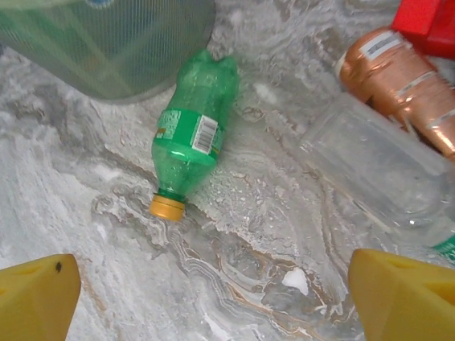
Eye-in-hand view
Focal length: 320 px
> To get the small green plastic bottle at (190, 127) onto the large translucent pale-green bin at (130, 35), is the required image direction down or up?
Up.
> Which horizontal way, in image terms, does the copper-orange bottle at (403, 88) need to be moved to align with the gripper?
Left.
> Compared with the copper-orange bottle at (403, 88), is the small green plastic bottle at (190, 127) further right or left in the photo?
Left.
> is the large translucent pale-green bin at (130, 35) on the left or right of the robot's hand in this shot?
Left.
> Would the gripper's fingertips stop short of the copper-orange bottle at (403, 88) on a forward move of 11 in?
Nope.
